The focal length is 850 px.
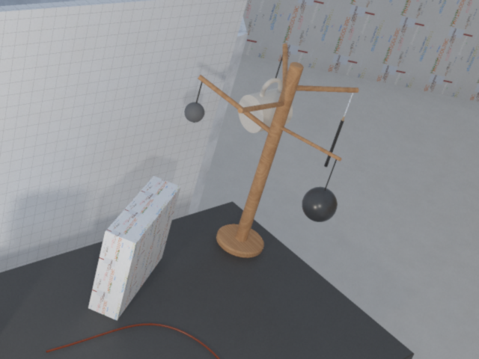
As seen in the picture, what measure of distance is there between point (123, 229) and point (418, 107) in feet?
10.58

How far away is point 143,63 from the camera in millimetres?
1656

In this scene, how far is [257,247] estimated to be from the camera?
175.6cm

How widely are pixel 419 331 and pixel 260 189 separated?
1.35 meters

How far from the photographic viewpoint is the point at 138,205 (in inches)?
58.71

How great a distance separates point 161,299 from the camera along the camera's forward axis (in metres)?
1.56

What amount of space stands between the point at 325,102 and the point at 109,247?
2.85 m

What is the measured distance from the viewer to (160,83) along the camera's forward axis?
1.72m

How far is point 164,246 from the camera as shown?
1645 millimetres

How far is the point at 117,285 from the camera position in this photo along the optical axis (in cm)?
144.9

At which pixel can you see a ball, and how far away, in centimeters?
(319,204), 155.1 centimeters

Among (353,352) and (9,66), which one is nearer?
(9,66)

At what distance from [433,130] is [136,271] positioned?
2.98 m

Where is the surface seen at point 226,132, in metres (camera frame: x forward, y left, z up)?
(3.643, 0.056, 0.204)

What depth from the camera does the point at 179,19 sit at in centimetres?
165.6

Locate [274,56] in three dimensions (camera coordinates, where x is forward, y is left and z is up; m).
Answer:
(4.419, -0.181, 0.641)

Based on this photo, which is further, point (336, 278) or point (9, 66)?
point (336, 278)

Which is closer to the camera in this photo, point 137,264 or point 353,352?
point 137,264
